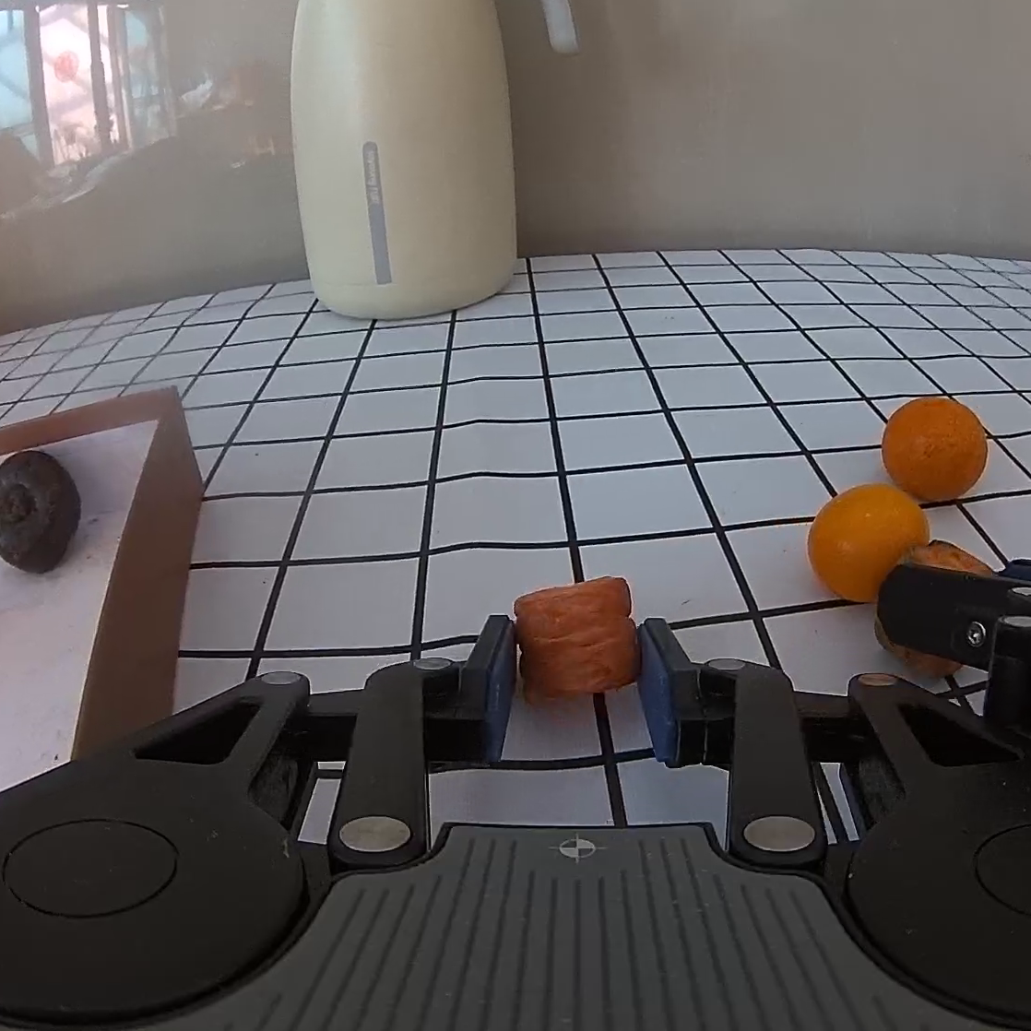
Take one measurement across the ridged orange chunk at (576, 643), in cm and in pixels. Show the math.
Actual size ≈ 2.4 cm
Opposite edges: (568, 584), (585, 697)
Size in pixels = √((585 − 568)² + (697 − 584)²) = 114 px
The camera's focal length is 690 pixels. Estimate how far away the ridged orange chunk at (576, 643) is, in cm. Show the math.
Distance = focal length × actual size ÷ size in pixels = 690 × 2.4 ÷ 114 = 14.5 cm
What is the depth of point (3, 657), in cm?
16.0
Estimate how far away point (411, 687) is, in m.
0.093
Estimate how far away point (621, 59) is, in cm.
43.3
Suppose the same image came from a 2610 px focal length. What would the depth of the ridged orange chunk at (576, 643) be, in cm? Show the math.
Distance = focal length × actual size ÷ size in pixels = 2610 × 2.4 ÷ 114 = 54.9 cm
